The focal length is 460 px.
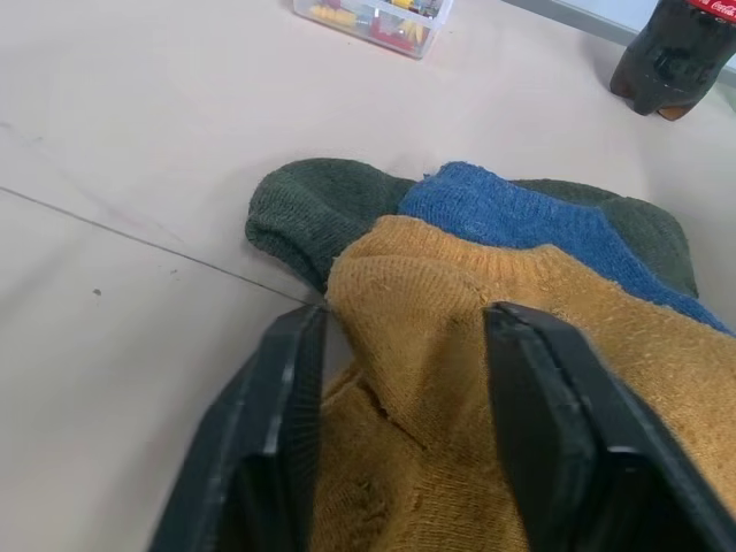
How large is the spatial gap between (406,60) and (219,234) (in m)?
0.191

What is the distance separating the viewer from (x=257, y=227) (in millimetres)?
137

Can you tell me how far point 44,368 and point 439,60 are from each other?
0.274m

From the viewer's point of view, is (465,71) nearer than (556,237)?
No

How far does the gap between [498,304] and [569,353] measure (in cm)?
2.7

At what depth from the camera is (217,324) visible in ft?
0.432

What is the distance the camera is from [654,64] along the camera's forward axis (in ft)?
0.974

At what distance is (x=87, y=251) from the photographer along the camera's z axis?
13.8 centimetres

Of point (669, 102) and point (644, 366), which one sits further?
point (669, 102)

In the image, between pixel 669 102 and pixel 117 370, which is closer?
pixel 117 370

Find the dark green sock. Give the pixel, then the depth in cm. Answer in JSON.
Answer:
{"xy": [298, 207], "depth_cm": 13.9}

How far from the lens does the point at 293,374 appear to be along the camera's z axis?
70mm

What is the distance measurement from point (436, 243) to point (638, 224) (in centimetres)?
10.8

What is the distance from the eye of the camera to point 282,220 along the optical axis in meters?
0.135

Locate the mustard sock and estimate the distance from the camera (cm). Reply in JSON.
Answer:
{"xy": [437, 289], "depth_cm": 10.2}

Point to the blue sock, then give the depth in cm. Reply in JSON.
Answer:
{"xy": [519, 212], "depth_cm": 15.9}

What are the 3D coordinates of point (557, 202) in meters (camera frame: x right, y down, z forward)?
(0.071, -0.026, 0.165)

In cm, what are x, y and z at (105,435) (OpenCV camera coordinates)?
(-6.0, 3.8, 10.6)

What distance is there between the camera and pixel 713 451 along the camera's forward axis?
0.313 ft

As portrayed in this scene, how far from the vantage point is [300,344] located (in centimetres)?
7.6
